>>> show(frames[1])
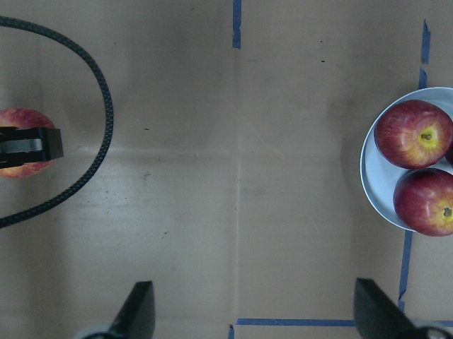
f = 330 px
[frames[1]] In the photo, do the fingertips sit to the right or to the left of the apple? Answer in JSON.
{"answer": "left"}
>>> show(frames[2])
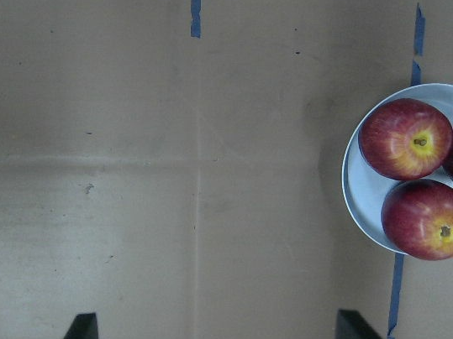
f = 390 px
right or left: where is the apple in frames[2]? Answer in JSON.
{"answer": "right"}
